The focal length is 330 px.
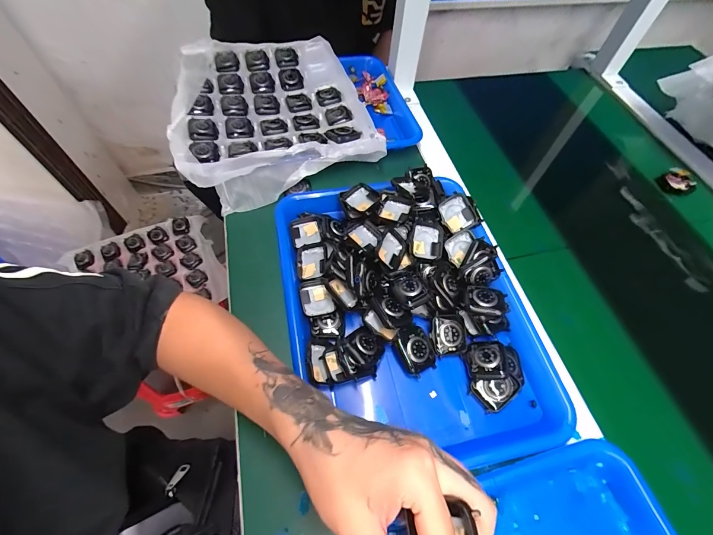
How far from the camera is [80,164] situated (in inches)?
40.08

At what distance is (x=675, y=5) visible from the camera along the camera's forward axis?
111.7 cm

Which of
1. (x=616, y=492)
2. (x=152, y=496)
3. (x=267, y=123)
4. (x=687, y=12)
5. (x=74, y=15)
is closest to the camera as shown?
(x=616, y=492)

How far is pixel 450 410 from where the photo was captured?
324mm

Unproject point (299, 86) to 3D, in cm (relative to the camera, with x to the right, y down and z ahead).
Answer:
(-9.3, -29.9, 54.5)

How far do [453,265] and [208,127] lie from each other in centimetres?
39.1

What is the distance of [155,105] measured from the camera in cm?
115.3

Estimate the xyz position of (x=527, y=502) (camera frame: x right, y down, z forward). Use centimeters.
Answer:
(14.8, 20.2, 28.5)

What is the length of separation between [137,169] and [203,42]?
885mm

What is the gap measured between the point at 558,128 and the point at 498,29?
0.675m

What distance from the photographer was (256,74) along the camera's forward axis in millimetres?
548

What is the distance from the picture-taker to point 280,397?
0.239 meters

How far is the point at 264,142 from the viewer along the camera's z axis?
1.552 feet

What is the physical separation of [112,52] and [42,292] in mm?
1081

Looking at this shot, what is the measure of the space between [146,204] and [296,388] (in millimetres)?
1412

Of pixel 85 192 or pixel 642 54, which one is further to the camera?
pixel 85 192

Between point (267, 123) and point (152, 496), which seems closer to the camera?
point (152, 496)

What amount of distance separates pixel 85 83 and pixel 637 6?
1383 millimetres

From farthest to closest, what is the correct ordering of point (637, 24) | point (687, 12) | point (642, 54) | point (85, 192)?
point (687, 12) > point (85, 192) > point (642, 54) > point (637, 24)

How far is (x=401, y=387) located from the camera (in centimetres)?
33.6

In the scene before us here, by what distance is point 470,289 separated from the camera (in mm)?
363

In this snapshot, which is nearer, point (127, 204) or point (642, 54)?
point (642, 54)

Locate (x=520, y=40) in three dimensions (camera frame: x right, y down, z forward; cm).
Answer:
(60.5, -84.0, 122.1)
